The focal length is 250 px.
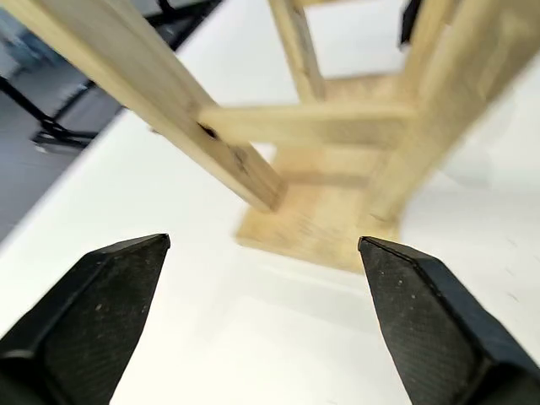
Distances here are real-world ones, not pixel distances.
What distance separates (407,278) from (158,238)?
82mm

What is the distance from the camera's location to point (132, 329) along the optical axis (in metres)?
0.075

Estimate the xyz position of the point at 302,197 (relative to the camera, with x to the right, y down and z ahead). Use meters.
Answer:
(0.033, -0.025, 0.261)

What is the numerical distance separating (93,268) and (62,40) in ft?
0.361

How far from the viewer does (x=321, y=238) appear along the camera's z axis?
0.761 ft

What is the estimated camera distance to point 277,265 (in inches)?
9.63

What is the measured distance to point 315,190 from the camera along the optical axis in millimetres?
259

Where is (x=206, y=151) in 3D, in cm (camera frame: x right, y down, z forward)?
(-4.5, -4.9, 18.0)

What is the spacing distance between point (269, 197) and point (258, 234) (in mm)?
39

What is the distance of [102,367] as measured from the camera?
0.203 ft

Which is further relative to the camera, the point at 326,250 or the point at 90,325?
the point at 326,250

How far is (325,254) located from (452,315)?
0.172m

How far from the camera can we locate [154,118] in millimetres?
154

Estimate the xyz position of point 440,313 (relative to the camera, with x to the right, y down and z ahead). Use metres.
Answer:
(0.037, 0.020, 0.056)

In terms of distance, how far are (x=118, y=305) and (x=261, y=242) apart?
7.41 inches

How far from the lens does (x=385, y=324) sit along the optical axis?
0.260 feet

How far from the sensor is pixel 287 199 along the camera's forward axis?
10.47 inches

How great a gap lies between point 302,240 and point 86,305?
0.194m

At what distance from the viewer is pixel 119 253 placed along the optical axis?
7.1cm
